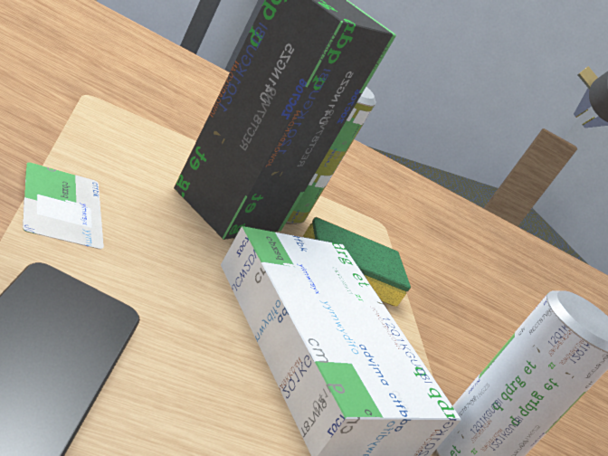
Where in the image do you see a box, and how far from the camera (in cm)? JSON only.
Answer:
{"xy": [335, 349], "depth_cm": 45.2}

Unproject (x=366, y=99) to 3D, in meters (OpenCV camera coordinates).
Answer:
(0.051, -0.106, 0.595)

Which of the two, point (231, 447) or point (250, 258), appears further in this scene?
point (250, 258)

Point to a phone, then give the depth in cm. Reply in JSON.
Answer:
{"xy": [17, 373], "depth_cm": 35.3}

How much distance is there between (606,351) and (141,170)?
14.77 inches

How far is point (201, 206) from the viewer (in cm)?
58.1

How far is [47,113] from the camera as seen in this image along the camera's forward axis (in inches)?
23.72

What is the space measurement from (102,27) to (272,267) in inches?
18.65

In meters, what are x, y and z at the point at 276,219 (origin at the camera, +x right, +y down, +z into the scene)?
(-0.023, -0.007, 0.610)

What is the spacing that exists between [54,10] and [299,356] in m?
0.555

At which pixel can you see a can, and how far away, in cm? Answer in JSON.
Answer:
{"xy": [535, 378], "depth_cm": 43.2}

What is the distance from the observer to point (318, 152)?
585 mm

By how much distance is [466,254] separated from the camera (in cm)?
80.9

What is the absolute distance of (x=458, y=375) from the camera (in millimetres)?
587

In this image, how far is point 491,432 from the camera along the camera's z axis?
0.452 m

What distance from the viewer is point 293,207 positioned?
2.026 feet

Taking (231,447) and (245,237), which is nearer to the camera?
(231,447)

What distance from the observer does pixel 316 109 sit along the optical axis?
0.538 m

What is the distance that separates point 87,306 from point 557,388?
28.0 cm
